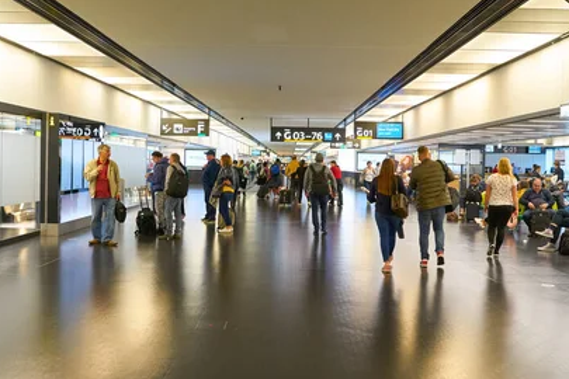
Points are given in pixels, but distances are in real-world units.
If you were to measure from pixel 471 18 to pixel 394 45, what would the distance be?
5.92 feet

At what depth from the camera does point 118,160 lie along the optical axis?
16.0 m

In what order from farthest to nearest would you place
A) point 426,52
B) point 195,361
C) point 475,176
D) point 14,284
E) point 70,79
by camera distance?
point 475,176 → point 70,79 → point 426,52 → point 14,284 → point 195,361

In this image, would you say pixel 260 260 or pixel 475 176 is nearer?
pixel 260 260

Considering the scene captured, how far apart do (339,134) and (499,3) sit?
17.5 metres

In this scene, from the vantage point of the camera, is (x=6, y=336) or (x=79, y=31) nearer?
(x=6, y=336)

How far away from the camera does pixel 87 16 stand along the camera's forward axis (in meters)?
7.88

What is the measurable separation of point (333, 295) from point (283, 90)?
9367 mm

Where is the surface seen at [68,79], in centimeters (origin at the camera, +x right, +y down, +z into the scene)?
(-490, -251, 1279)

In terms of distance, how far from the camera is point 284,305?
20.3 ft

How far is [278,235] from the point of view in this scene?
12433mm

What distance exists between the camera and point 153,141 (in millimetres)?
24042

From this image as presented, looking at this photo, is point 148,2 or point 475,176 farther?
point 475,176

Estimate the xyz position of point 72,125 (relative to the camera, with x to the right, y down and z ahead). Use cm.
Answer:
(-472, -143, 1258)

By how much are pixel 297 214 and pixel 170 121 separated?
6.77 meters

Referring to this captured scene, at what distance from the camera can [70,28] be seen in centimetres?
839

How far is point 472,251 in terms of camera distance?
10173mm

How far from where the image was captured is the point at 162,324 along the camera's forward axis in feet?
17.6

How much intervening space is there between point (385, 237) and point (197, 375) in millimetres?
4613

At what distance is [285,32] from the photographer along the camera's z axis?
8.70 m

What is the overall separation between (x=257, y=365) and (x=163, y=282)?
10.6 ft

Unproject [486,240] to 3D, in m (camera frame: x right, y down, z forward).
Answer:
(4.28, 1.08, 11.84)

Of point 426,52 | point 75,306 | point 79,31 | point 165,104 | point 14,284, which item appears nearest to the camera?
point 75,306
